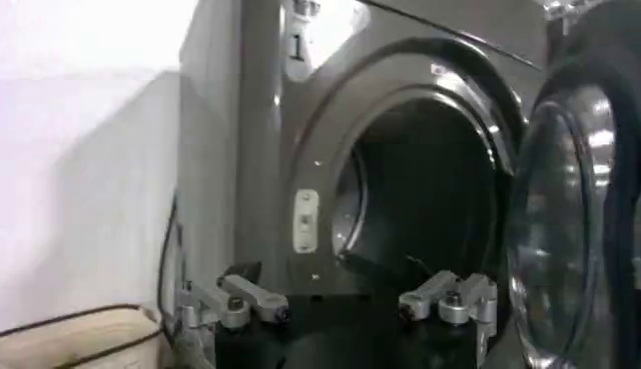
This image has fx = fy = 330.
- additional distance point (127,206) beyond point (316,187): 566 millimeters
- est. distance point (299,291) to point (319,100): 258 millimeters
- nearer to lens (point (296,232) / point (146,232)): point (296,232)
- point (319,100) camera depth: 443 millimeters
